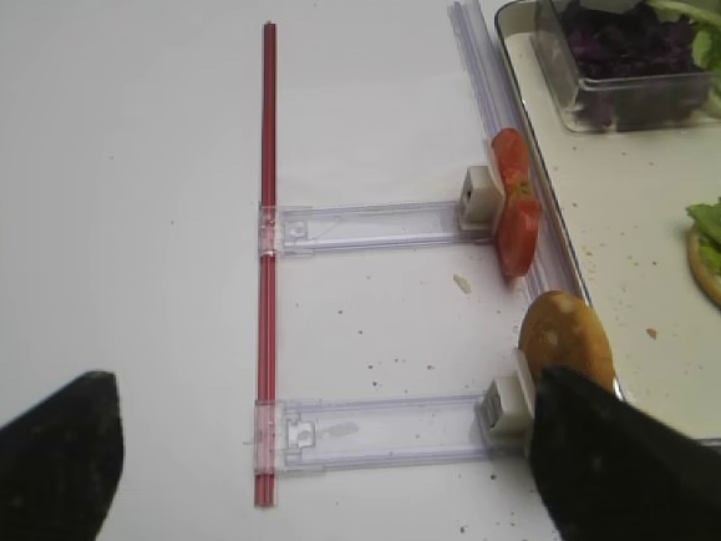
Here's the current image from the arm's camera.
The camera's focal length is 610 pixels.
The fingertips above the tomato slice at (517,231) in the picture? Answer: No.
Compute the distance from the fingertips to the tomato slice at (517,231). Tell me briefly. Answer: I'd put it at 25.7 centimeters.
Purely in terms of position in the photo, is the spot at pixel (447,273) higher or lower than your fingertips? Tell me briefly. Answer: In the photo, the spot at pixel (447,273) appears higher than the fingertips.
